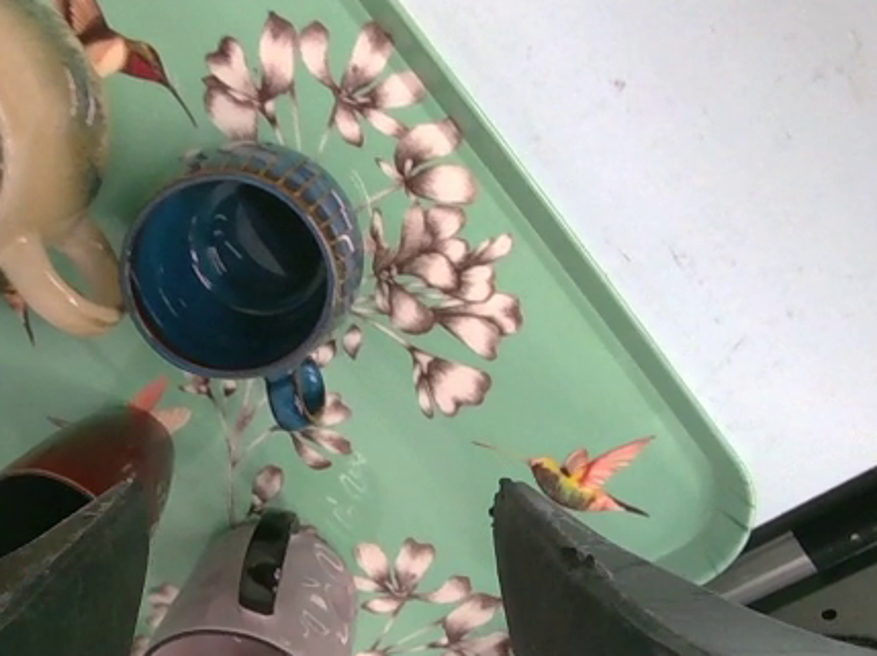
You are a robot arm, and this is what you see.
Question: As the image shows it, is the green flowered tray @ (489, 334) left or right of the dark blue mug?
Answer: right

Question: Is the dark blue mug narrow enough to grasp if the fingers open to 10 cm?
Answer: yes

